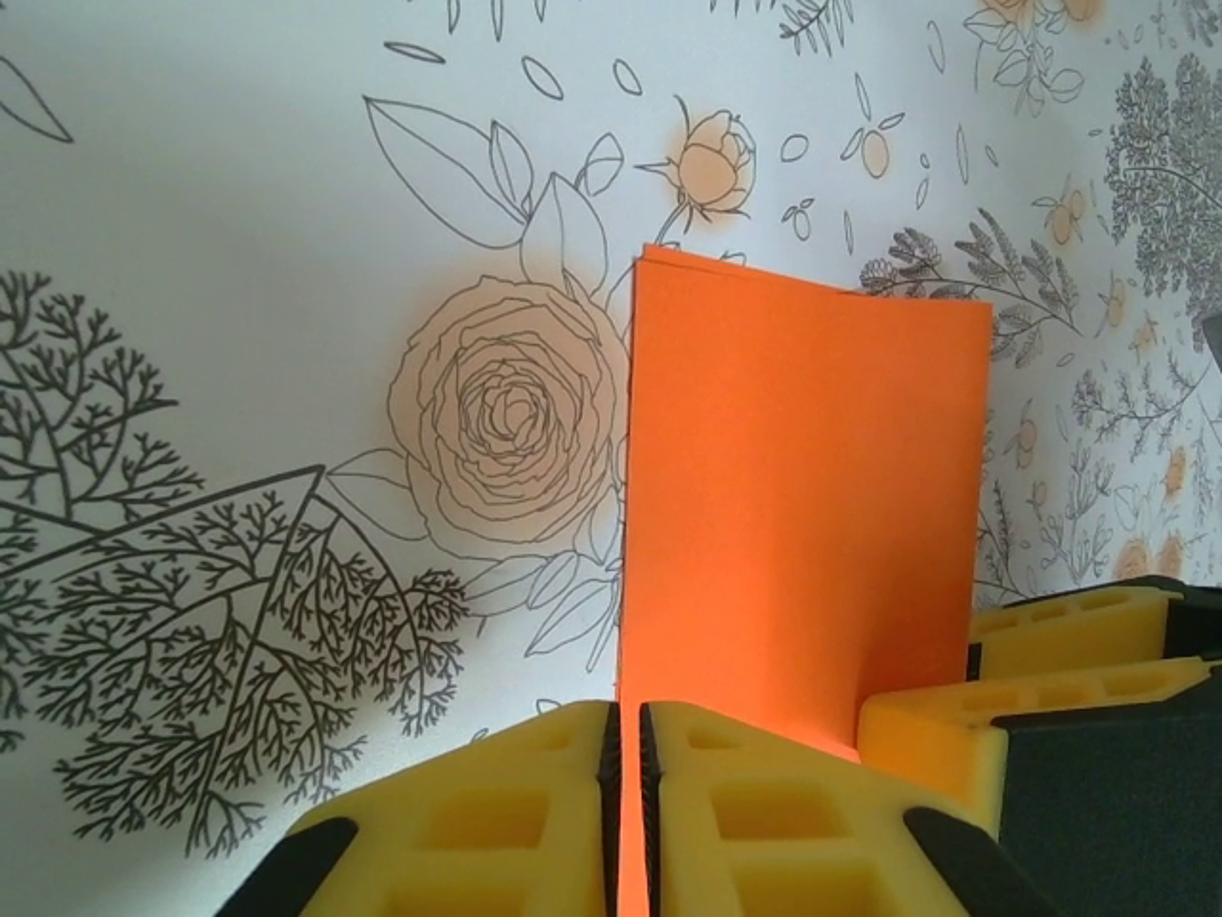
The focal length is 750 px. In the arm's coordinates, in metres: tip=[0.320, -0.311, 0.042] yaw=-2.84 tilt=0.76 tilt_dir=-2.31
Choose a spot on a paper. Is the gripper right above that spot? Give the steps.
Paper: pixel (804, 478)
Spot straight below the gripper: (525, 674)
Offset right in the image: about 0.059 m
Offset up in the image: about 0.025 m
Image right, in the arm's axes = (cos(yaw), sin(yaw)) = (cos(-2.84), sin(-2.84)) = (-0.955, -0.297)
Image up, in the arm's axes = (-sin(yaw), cos(yaw)) = (0.297, -0.955)
Move = offset right * image right + offset up * image up = 0.059 * (-0.955, -0.297) + 0.025 * (0.297, -0.955) = (-0.049, -0.041) m
Target = tip + move = (0.320, -0.311) + (-0.049, -0.041) = (0.271, -0.352) m
Length of the move = sqrt((-0.049)^2 + (-0.041)^2) = 0.064 m
Lined up (within 0.02 m)? 0.064 >= 0.02, so no
